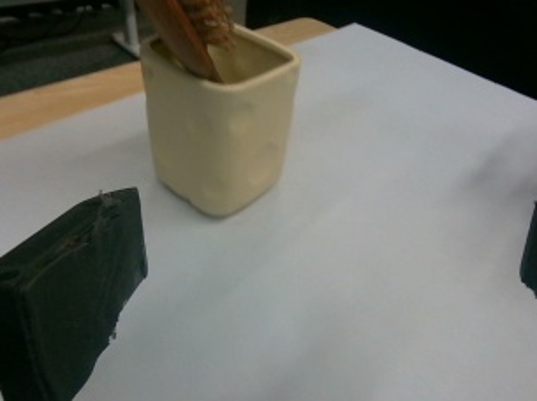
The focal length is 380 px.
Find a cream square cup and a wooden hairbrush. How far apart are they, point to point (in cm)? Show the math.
Cream square cup: at (219, 123), depth ≈ 22.2 cm
Wooden hairbrush: at (183, 7), depth ≈ 18.5 cm
Gap across the image ≈ 5.1 cm
Depth gap = 22.2 − 18.5 = 3.7 cm
Distance = √(gap across the image² + depth gap²) = √(5.1² + 3.7²) = 6.3 cm
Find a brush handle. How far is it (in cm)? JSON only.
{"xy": [159, 11], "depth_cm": 17.7}
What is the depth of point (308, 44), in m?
0.55
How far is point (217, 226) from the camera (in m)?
0.28
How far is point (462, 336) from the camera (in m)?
0.24
